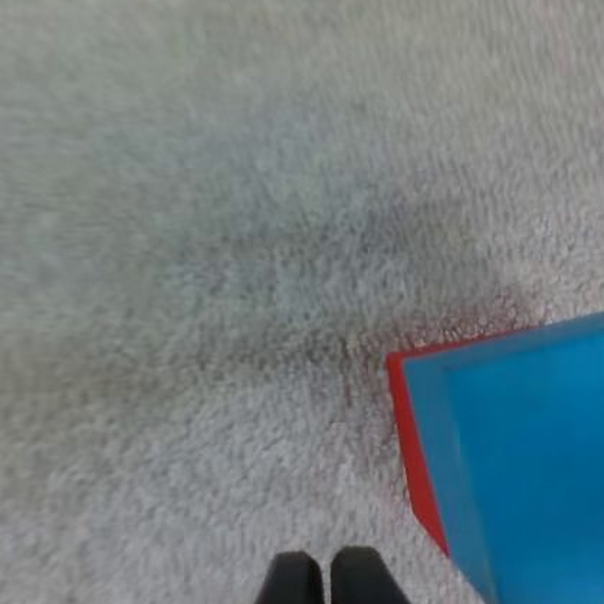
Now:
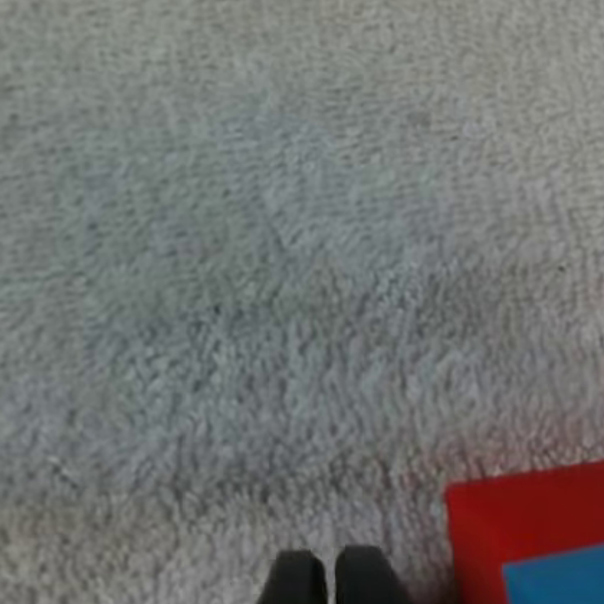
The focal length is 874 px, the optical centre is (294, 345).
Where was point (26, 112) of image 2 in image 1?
[97, 112]
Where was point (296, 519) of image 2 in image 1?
[284, 382]
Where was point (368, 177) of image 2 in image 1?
[326, 147]
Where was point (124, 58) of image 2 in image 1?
[161, 75]
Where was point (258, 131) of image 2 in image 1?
[250, 119]
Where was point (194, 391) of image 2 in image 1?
[211, 294]
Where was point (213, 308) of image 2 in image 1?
[223, 238]
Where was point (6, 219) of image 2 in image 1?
[83, 183]
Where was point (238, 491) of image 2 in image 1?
[242, 361]
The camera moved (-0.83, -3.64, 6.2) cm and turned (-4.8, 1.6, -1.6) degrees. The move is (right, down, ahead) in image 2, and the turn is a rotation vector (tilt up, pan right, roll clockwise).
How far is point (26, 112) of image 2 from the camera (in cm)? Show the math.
Match in image 1: (97, 112)
Lens distortion: small
Without the rotation = (97, 112) rotated by (4.8, -1.6, 1.6) degrees = (73, 24)
Disparity in y = 24 - 112 = -88 px
Pixels from centre = 24 - 345 = -321 px
Depth = (focal length · move down - pixels from centre · move ahead) / disparity = (874 · (-3.64) - (-321) · 6.2) / (-88) = (-3181.36 - (-1990.2)) / (-88) = -1191.16 / (-88) = 13.5 cm
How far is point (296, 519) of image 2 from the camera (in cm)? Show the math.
Match in image 1: (284, 382)
Lens distortion: small
Without the rotation = (284, 382) rotated by (4.8, -1.6, 1.6) degrees = (260, 308)
Disparity in y = 308 - 519 = -211 px
Pixels from centre = 308 - 345 = -37 px
Depth = (focal length · move down - pixels from centre · move ahead) / disparity = (874 · (-3.64) - (-37) · 6.2) / (-211) = (-3181.36 - (-229.4)) / (-211) = -2951.96 / (-211) = 14.0 cm
